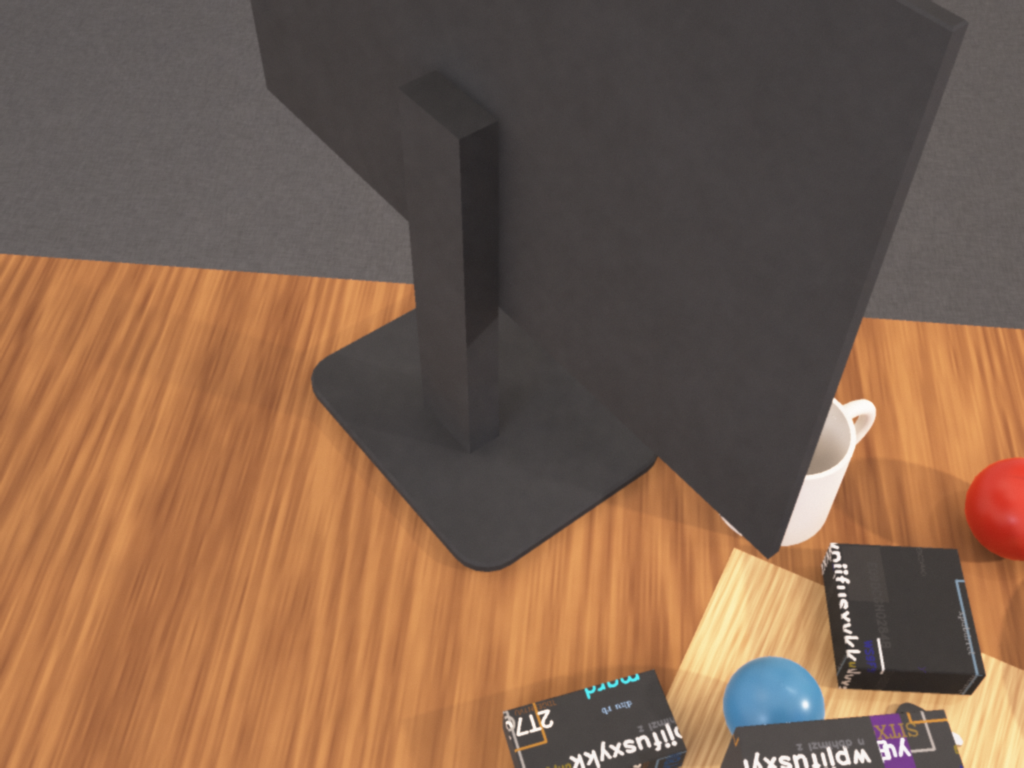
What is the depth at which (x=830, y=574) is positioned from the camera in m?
0.716

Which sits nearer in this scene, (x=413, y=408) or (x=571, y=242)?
(x=571, y=242)

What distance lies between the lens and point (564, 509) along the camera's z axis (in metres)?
0.756

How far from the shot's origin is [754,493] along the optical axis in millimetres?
564

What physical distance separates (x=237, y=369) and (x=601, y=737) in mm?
387

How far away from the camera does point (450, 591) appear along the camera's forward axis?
0.727 metres

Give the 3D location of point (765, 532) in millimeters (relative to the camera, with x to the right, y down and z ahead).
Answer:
(128, 75, 573)

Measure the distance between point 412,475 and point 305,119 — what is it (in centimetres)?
26.2

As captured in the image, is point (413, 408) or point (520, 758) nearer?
point (520, 758)

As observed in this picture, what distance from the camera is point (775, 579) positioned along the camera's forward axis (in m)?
0.734

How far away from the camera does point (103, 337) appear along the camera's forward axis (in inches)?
33.98

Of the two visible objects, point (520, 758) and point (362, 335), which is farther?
point (362, 335)

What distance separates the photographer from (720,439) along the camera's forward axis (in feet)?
1.854

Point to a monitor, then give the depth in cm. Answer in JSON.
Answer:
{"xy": [611, 238], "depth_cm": 55.6}

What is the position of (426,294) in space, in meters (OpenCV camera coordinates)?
(-0.053, -0.056, 0.709)

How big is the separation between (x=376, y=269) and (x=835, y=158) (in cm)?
166.9

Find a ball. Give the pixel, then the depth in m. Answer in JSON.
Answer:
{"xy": [771, 694], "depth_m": 0.625}

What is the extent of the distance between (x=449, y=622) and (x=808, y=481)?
0.782 feet

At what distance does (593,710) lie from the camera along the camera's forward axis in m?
0.650
